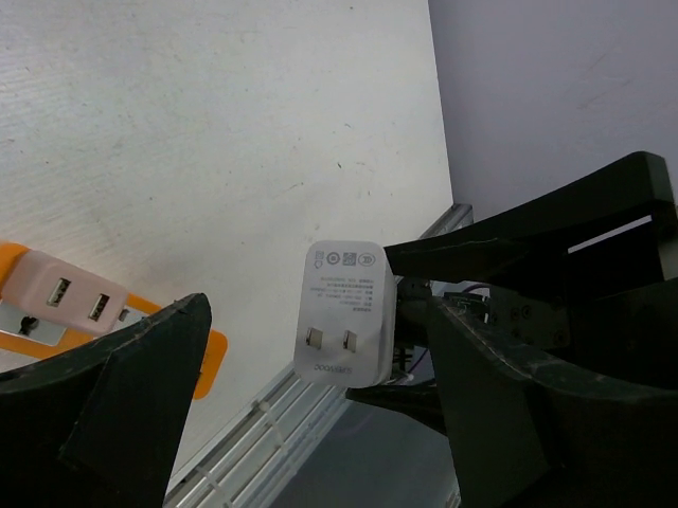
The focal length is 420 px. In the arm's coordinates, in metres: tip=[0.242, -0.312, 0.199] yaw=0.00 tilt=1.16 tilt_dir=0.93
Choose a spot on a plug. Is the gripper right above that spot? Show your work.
Plug: pixel (344, 286)
Where the gripper would land: (90, 274)
Offset right in the image ≈ 0.013 m
Offset up in the image ≈ 0.006 m (as if seen from straight overhead; perspective puts the point's pixel below the landing spot)
Image right, in the arm's axes = (cos(yaw), sin(yaw)) = (cos(0.00), sin(0.00)) = (1.000, 0.000)
Image up, in the arm's axes = (-sin(yaw), cos(yaw)) = (0.000, 1.000)
Move = offset right * image right + offset up * image up = 0.013 * (1.000, 0.000) + 0.006 * (0.000, 1.000) = (0.013, 0.006) m
Goal = tip + move = (0.242, -0.312) + (0.013, 0.006) = (0.255, -0.306) m
Distance to move = sqrt(0.013^2 + 0.006^2) = 0.014 m
Lined up (within 0.02 m)? 0.014 < 0.02, so yes
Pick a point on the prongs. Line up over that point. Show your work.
Prongs: pixel (351, 342)
Where the gripper would land: (90, 274)
Offset right in the image ≈ 0.008 m
Offset up in the image ≈ -0.014 m
Image right, in the arm's axes = (cos(yaw), sin(yaw)) = (cos(0.00), sin(0.00)) = (1.000, 0.000)
Image up, in the arm's axes = (-sin(yaw), cos(yaw)) = (0.000, 1.000)
Move = offset right * image right + offset up * image up = 0.008 * (1.000, 0.000) + (-0.014) * (0.000, 1.000) = (0.008, -0.014) m
Goal = tip + move = (0.242, -0.312) + (0.008, -0.014) = (0.250, -0.326) m
Distance to move = sqrt(0.008^2 + (-0.014)^2) = 0.016 m
Already lined up (within 0.02 m)? 0.016 < 0.02, so yes
